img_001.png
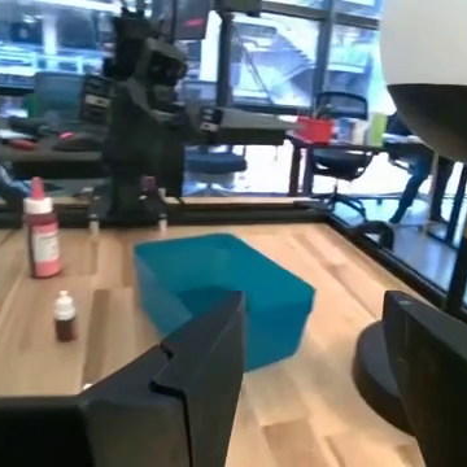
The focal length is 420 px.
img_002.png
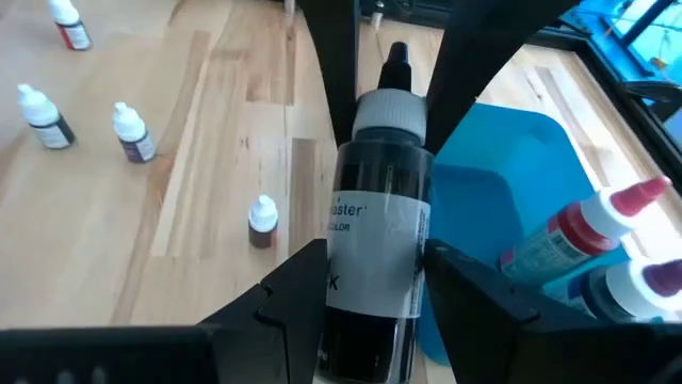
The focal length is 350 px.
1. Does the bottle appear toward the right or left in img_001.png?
Left
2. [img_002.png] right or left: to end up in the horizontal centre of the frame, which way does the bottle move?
Right
